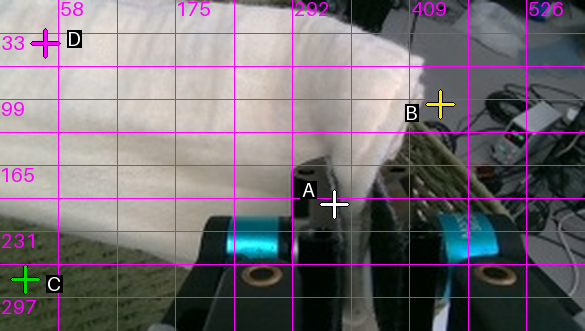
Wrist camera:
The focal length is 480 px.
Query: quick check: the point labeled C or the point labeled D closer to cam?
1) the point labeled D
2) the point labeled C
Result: 1
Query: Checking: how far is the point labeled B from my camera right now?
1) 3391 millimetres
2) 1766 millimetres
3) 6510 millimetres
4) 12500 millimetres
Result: 2
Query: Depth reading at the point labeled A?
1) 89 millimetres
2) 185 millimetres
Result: 1
